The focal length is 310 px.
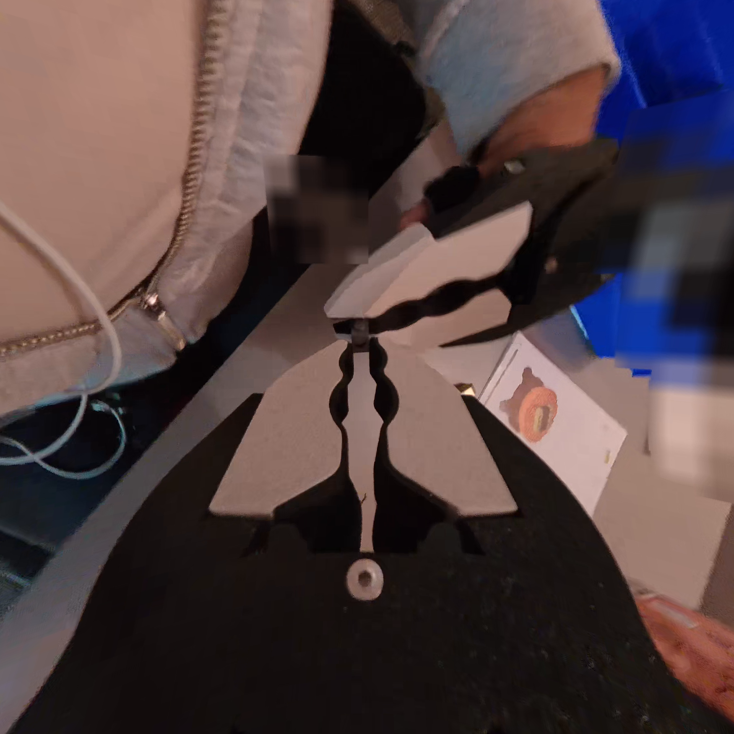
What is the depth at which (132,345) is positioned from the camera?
0.559 ft

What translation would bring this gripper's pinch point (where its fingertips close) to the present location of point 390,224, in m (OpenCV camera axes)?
(0.021, -0.107, 0.109)

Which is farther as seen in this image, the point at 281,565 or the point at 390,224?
the point at 390,224

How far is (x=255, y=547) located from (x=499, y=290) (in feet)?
0.467

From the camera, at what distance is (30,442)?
0.732 ft

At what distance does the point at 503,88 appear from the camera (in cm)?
15.4

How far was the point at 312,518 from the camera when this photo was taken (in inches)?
2.74

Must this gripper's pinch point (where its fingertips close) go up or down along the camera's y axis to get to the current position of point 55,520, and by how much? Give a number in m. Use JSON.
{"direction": "down", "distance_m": 0.131}

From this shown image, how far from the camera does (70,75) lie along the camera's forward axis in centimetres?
6.3

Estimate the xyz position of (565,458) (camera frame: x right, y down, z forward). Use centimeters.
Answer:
(19.4, 8.9, 30.1)

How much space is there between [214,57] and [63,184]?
1.97 inches

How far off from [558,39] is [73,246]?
0.680 ft

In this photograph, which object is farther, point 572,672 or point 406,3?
point 406,3

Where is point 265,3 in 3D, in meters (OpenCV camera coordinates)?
(-0.028, -0.100, 0.085)

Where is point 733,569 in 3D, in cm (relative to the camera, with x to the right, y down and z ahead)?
(44.9, 24.9, 37.8)

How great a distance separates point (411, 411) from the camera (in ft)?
0.289

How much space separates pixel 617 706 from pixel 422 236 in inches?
4.87

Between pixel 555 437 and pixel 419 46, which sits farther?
pixel 555 437

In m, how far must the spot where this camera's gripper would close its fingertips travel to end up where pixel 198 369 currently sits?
0.194

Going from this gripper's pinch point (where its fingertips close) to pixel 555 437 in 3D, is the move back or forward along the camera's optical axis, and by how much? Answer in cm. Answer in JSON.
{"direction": "forward", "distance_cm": 15.5}

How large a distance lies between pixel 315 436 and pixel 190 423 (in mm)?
158

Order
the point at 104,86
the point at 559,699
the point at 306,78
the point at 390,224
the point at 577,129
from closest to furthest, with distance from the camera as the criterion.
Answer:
the point at 559,699 → the point at 104,86 → the point at 306,78 → the point at 577,129 → the point at 390,224

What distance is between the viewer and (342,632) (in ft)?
0.143

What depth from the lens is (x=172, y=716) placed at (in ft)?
0.122

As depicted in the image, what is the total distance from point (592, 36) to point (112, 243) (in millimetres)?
212

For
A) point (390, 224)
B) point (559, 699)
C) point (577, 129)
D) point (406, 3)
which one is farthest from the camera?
point (390, 224)

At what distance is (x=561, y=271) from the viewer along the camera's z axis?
14.5 cm
